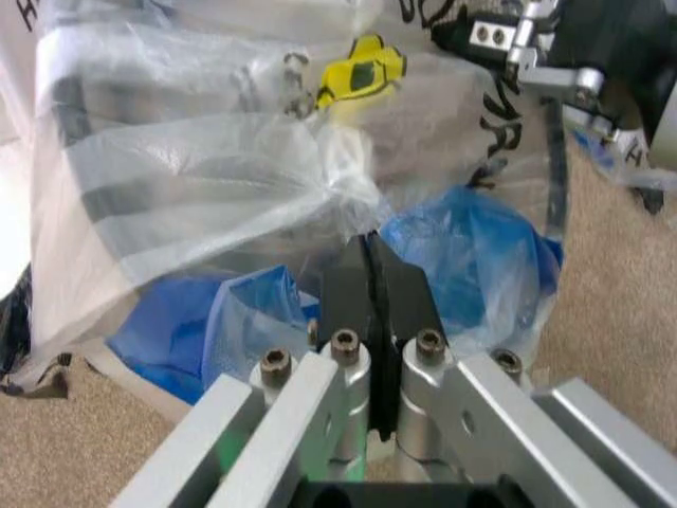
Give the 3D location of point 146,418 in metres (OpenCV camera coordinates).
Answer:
(-0.243, 0.157, 0.436)

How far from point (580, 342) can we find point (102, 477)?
645 millimetres

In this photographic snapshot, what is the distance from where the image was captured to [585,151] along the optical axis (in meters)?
0.577

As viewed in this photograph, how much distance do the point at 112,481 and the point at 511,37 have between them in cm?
52.9

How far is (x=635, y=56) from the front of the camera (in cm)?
15.1

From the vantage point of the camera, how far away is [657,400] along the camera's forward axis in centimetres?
46.2

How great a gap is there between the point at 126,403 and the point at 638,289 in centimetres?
73.2

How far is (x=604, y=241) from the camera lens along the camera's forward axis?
1.735 feet

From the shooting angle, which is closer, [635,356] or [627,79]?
[627,79]

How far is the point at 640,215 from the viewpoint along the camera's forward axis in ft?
1.779

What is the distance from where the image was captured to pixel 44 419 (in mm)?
432

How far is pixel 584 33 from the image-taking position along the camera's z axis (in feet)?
0.531

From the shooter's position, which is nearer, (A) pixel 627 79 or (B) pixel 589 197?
(A) pixel 627 79

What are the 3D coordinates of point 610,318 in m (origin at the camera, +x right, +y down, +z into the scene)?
(0.397, 0.068, 0.492)

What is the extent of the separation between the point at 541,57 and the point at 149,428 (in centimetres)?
49.4

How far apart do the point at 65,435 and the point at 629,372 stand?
75.1cm

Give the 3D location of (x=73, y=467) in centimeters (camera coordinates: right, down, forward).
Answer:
(-32.3, 19.5, 41.7)

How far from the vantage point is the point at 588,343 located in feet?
1.579

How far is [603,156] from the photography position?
0.553 meters

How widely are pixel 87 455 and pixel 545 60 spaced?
0.553 metres
